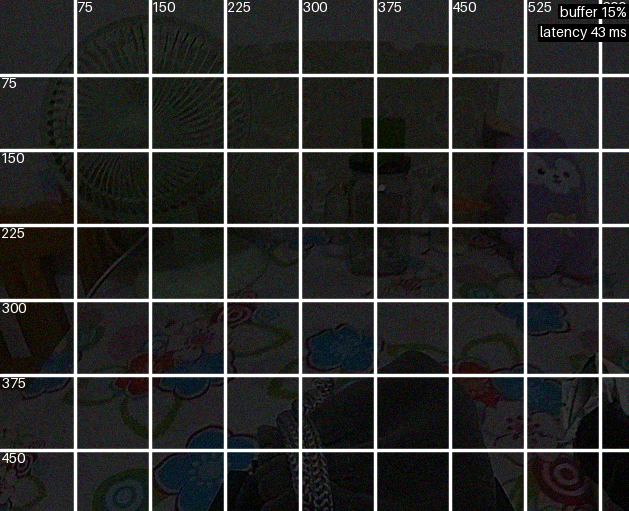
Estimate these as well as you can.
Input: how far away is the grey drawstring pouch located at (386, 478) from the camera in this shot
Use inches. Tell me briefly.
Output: Depth: 3.6 in.
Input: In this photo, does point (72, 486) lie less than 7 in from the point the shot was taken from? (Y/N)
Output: N
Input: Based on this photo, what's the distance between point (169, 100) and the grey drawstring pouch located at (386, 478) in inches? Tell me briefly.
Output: Roughly 16.3 in in a straight line.
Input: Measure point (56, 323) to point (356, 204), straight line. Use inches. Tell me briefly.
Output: About 21.5 in.
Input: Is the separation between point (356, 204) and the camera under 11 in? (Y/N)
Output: N
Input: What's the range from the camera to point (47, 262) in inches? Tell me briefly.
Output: Maybe 28.1 in.
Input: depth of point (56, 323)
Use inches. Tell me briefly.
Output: 29.1 in from the camera.
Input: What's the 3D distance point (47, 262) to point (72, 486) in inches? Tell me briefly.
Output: About 20.2 in apart.
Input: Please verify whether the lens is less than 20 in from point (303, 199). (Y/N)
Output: N
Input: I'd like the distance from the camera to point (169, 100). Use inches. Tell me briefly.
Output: Somewhere near 16.7 in.
